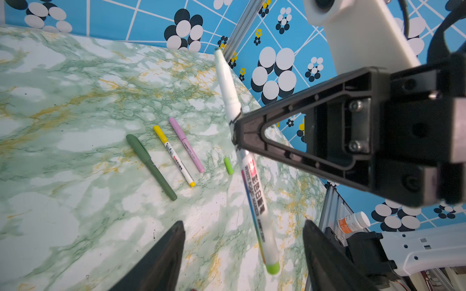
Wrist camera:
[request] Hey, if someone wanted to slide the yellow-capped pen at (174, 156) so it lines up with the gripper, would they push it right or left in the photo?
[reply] right
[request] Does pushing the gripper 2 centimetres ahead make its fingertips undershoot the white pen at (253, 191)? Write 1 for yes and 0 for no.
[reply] 0
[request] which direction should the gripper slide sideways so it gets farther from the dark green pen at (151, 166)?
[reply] right
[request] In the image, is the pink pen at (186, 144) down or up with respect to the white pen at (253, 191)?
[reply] up
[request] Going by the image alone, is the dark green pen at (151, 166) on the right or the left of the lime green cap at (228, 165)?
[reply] left
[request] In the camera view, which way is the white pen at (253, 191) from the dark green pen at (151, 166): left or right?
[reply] right
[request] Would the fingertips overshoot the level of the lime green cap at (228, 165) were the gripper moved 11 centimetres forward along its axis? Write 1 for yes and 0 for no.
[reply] 0
